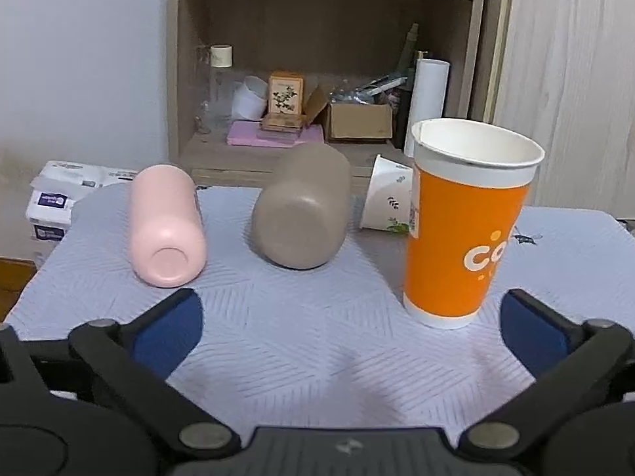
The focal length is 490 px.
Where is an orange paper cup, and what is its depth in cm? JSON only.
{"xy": [472, 170], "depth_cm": 27.9}
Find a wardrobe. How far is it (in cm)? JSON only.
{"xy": [614, 58], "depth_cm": 70.5}
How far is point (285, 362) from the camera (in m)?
0.293
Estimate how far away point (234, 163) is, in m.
0.804
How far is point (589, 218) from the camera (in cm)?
53.7
